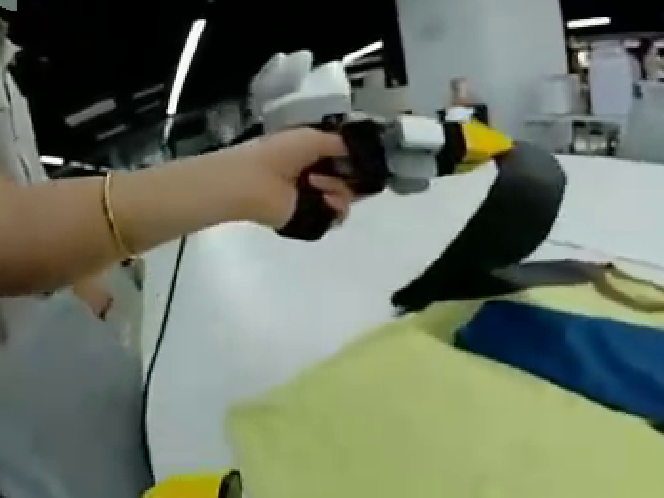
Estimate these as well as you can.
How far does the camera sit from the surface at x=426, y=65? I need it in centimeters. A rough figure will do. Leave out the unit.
319
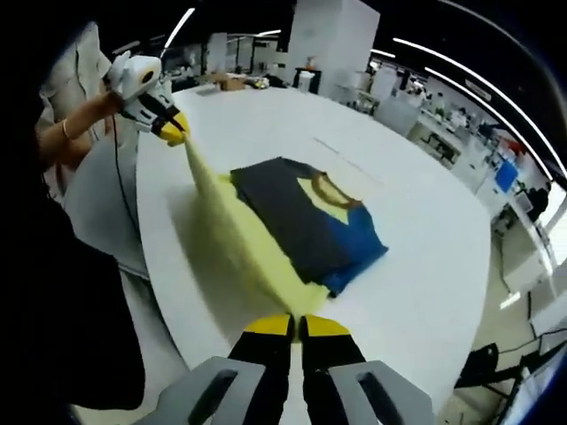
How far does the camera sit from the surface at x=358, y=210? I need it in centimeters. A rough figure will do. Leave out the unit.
38
